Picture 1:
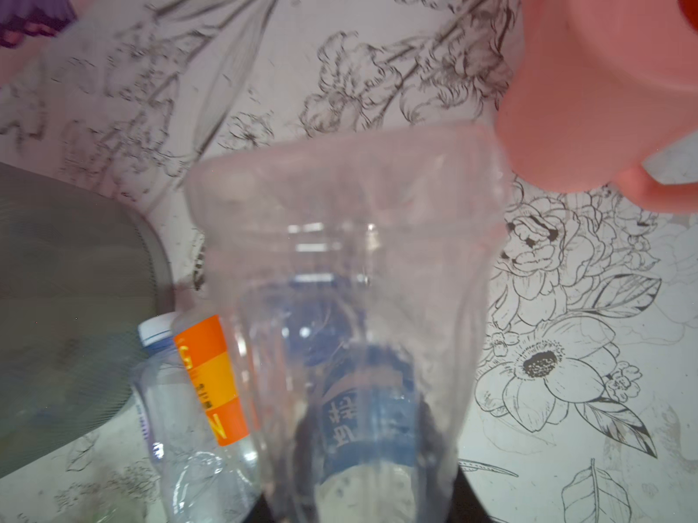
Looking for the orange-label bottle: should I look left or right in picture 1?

Left

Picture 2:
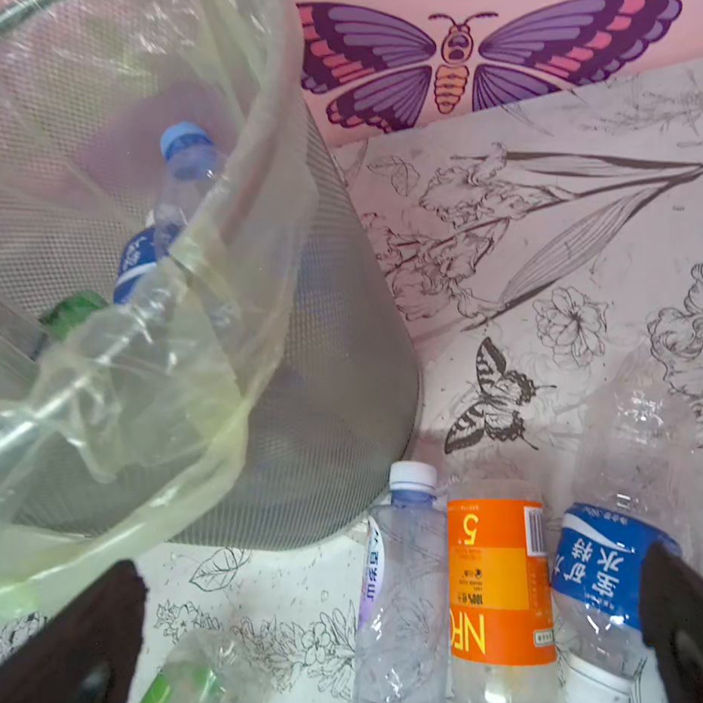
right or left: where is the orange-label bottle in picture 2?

Right

